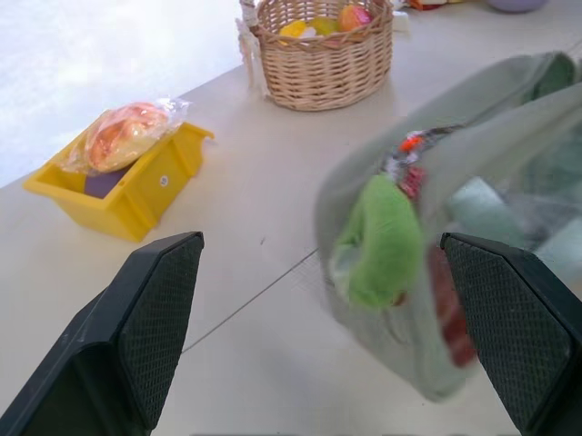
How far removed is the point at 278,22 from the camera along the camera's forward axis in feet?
1.798

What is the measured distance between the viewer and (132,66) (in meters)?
0.643

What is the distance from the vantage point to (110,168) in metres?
0.364

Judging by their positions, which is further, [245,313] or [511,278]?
[245,313]

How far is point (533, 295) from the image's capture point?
6.7cm

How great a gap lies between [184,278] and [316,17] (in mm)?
577

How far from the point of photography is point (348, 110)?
48.7cm

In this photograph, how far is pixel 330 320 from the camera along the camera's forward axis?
0.299m

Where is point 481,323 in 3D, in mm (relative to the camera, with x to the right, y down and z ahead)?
(45, 25, 84)

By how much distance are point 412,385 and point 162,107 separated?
357 millimetres

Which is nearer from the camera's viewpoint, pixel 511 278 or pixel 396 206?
pixel 511 278

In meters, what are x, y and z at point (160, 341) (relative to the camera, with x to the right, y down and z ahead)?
(-0.027, 0.025, 0.073)

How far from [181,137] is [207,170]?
59 millimetres

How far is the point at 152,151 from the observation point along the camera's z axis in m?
0.370

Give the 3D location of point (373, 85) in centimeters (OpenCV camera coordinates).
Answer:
(11.3, -18.6, 49.3)

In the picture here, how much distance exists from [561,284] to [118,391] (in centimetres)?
8.5

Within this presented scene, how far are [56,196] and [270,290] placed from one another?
239mm

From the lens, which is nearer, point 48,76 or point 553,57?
point 553,57

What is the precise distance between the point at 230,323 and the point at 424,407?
163mm

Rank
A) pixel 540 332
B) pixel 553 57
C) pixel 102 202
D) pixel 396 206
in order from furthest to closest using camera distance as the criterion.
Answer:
pixel 102 202 > pixel 553 57 > pixel 396 206 > pixel 540 332

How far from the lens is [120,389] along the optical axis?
63mm

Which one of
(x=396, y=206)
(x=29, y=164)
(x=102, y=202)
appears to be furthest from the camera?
(x=29, y=164)

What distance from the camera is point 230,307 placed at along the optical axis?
1.052 ft
